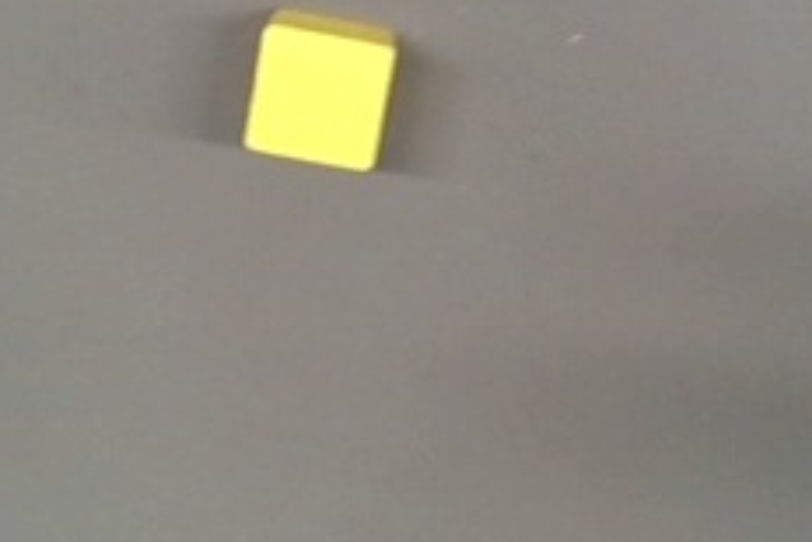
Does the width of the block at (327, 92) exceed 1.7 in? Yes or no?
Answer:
yes
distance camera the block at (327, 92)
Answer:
51.5 cm
